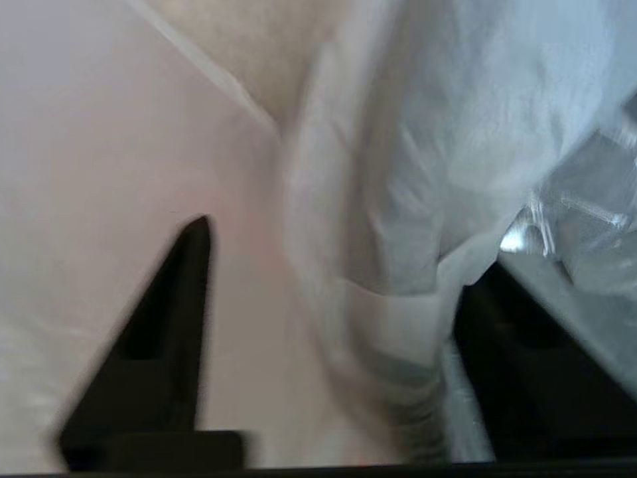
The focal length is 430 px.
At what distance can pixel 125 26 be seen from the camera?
184 millimetres

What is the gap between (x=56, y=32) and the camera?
0.567 feet

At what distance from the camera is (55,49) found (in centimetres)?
17.6

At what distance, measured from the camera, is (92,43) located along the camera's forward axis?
0.180m

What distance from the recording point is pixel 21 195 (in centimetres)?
19.0

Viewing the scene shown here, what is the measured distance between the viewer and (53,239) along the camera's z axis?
194mm

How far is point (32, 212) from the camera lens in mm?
191

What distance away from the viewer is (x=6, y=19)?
0.165 m

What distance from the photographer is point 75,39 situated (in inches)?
6.94
